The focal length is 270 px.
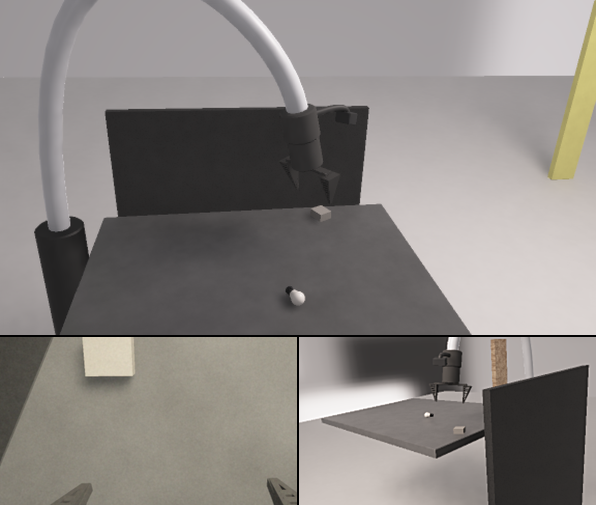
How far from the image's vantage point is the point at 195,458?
24.4cm

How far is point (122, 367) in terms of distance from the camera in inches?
8.18

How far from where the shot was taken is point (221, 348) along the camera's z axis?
21.4cm

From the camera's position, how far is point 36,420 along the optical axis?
243 millimetres

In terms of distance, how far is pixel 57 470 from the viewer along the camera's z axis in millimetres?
255

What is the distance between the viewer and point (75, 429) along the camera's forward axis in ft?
0.80

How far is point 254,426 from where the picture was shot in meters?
0.23

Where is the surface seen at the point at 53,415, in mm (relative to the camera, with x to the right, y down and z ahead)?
(-78, -6, 241)

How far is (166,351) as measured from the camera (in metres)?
0.22

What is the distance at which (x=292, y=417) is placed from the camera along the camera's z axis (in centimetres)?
22.7
